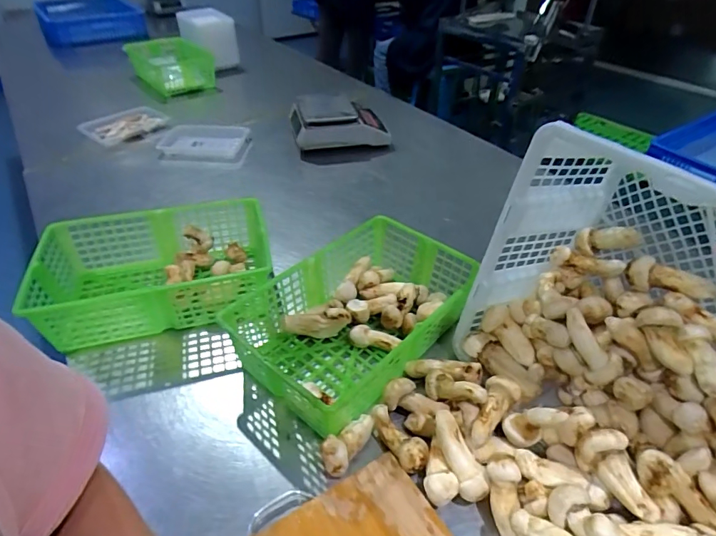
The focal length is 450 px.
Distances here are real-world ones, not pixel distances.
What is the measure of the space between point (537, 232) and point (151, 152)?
924mm

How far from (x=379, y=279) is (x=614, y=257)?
0.33m

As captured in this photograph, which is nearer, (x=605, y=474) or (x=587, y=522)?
(x=587, y=522)

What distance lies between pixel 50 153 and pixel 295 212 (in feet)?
2.53

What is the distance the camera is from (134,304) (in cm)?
64.5

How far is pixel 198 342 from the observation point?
2.167 feet

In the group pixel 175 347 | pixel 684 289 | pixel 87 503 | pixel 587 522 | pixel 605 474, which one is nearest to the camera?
pixel 87 503

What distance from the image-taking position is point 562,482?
18.36 inches

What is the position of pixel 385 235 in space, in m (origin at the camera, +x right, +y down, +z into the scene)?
(0.046, -0.054, 0.751)

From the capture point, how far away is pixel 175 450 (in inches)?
21.43

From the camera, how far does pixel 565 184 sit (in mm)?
560

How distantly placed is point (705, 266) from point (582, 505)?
313mm

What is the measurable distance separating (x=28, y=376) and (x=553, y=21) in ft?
8.03

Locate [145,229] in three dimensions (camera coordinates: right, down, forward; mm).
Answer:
(-358, -65, 753)

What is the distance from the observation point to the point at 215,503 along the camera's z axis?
0.50 meters

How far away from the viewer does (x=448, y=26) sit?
88.10 inches

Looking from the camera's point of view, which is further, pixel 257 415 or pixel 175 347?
pixel 175 347

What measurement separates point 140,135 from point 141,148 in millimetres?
75

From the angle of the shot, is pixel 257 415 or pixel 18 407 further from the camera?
pixel 257 415

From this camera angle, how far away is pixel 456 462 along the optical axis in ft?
1.66

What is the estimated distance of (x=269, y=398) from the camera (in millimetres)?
596

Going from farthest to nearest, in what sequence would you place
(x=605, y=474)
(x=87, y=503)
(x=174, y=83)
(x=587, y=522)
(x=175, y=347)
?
(x=174, y=83)
(x=175, y=347)
(x=605, y=474)
(x=587, y=522)
(x=87, y=503)

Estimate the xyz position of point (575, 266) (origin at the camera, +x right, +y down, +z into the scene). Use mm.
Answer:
(296, -1, 608)
